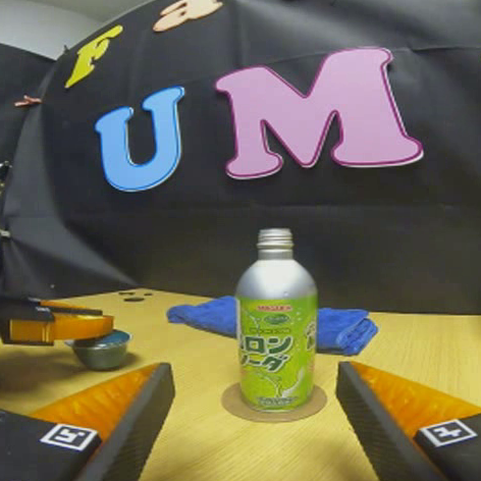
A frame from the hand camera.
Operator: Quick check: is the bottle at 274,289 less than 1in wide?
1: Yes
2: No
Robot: 2
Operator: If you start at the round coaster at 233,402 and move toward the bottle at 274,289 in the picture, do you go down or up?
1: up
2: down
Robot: 1
